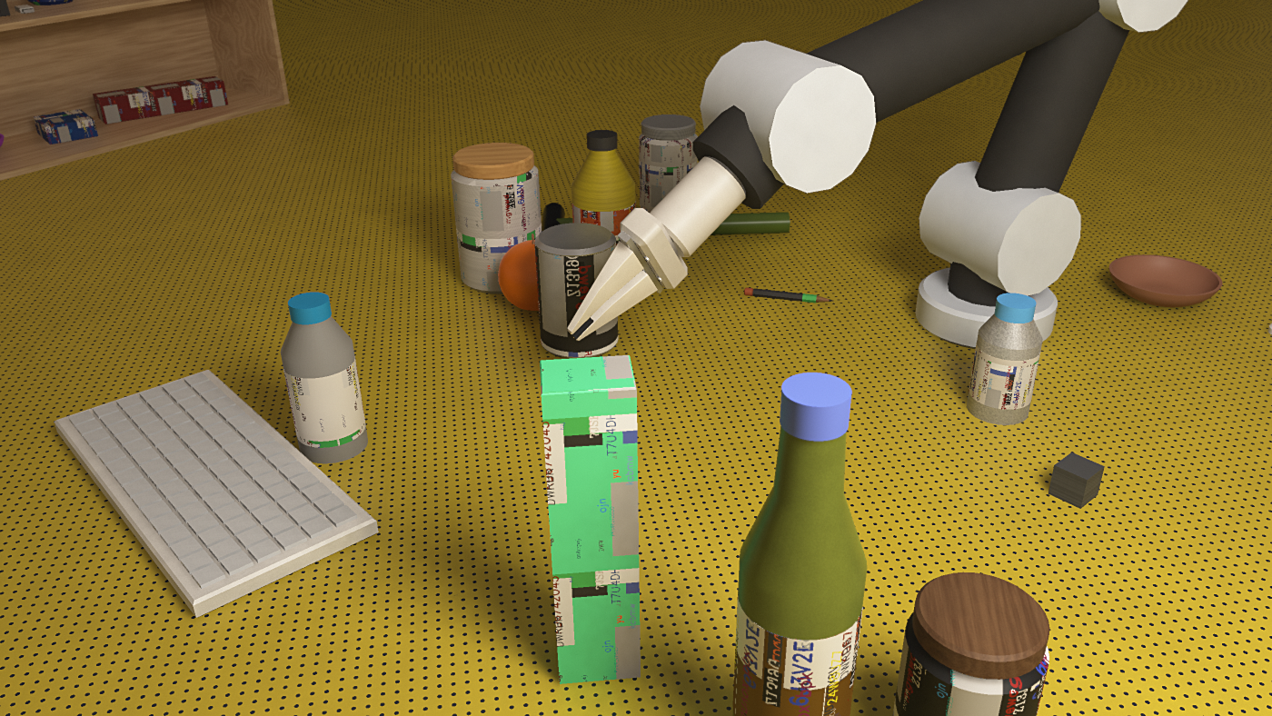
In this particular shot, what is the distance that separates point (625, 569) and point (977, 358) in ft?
1.363

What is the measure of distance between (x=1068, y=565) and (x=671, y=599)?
0.269 meters

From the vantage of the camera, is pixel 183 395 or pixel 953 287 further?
pixel 953 287

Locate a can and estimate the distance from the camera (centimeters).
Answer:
(568, 285), 92.6 centimeters

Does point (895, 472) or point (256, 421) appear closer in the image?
point (895, 472)

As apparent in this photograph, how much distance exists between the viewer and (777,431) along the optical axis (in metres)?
0.852

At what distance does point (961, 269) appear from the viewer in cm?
97.8

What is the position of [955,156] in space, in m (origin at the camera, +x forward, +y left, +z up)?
(1.499, -0.461, 0.291)

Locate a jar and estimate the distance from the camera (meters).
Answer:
[493, 208], 1.046 meters

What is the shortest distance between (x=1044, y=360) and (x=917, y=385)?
0.442ft

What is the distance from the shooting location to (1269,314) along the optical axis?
40.60 inches

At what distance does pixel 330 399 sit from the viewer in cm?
79.3

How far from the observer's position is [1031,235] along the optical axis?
924mm

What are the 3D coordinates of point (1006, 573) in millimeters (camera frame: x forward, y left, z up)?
(692, -247, -144)

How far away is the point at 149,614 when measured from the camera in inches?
26.26

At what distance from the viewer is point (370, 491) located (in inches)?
30.88

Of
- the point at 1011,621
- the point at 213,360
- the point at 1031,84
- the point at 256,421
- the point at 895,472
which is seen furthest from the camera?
the point at 213,360

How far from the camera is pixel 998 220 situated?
918 mm

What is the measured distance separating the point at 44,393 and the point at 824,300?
2.418 feet
